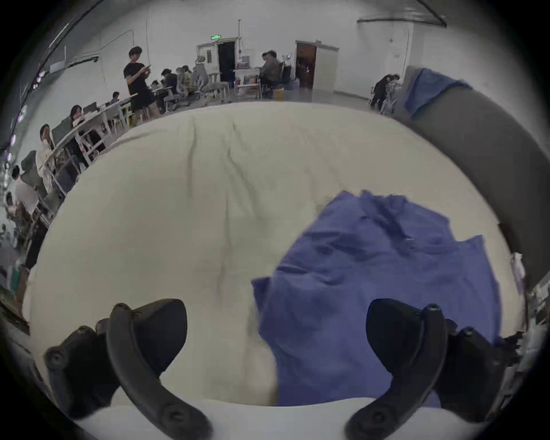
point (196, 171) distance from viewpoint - 31.1 cm
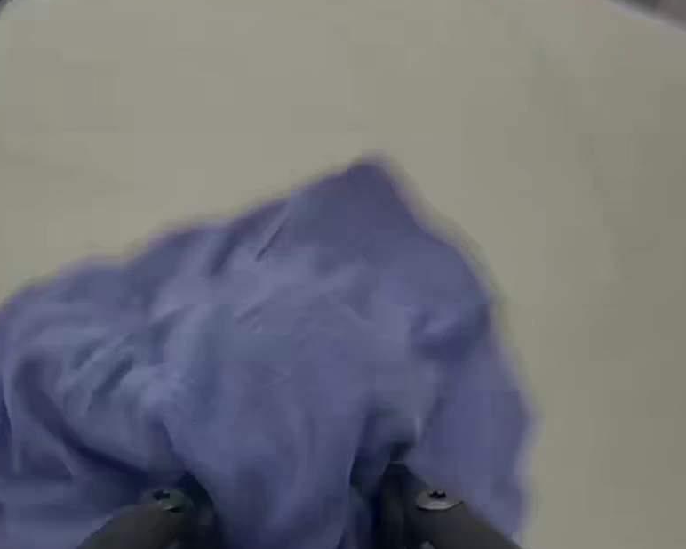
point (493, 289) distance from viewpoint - 30.9 cm
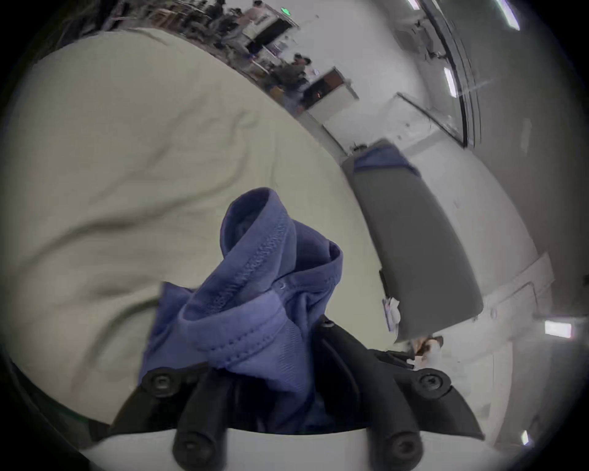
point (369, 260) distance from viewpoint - 84.9 cm
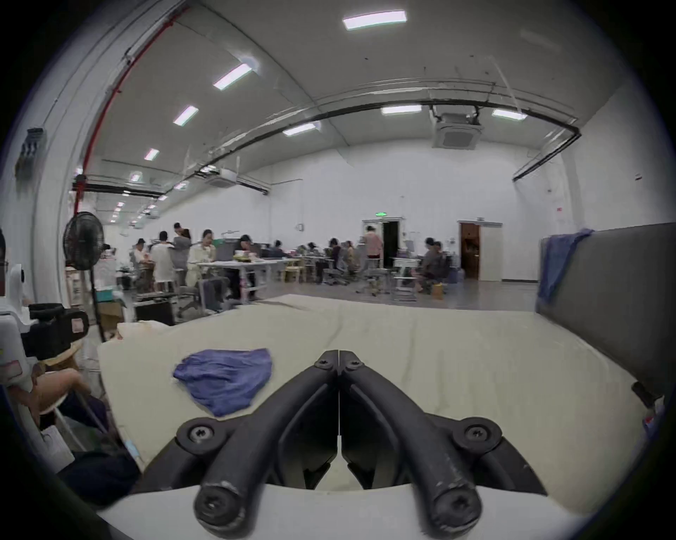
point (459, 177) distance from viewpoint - 574.9 cm
